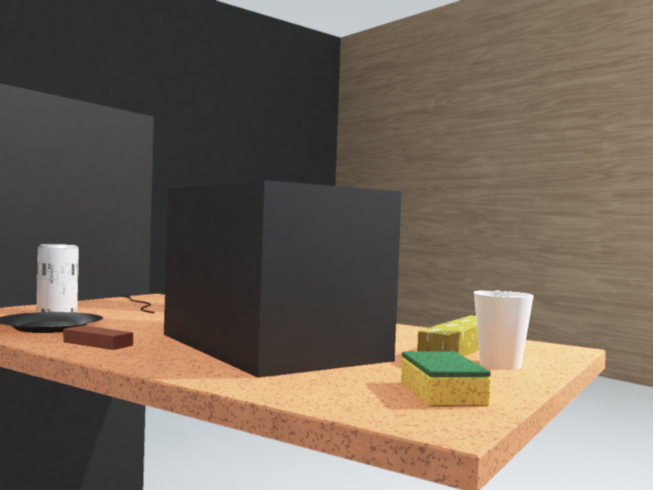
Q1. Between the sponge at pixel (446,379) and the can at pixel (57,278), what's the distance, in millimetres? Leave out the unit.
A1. 756

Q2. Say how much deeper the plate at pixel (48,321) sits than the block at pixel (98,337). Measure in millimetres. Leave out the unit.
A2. 177

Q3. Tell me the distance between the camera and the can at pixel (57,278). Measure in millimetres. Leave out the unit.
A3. 1090

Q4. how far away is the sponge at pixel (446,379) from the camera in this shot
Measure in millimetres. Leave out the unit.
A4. 612

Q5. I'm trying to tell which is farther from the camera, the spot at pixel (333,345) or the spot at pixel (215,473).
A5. spot at pixel (215,473)

